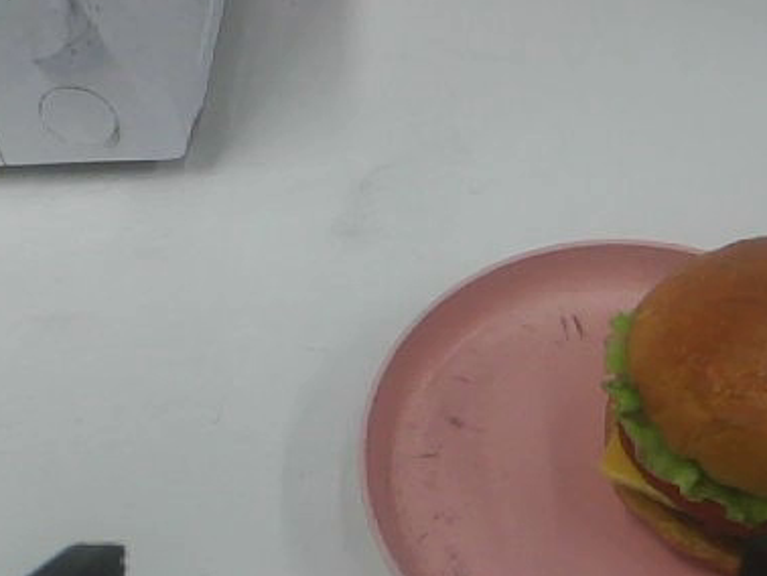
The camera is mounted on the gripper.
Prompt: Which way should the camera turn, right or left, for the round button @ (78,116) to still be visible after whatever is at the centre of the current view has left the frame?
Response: left

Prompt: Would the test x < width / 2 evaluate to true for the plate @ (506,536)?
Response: no

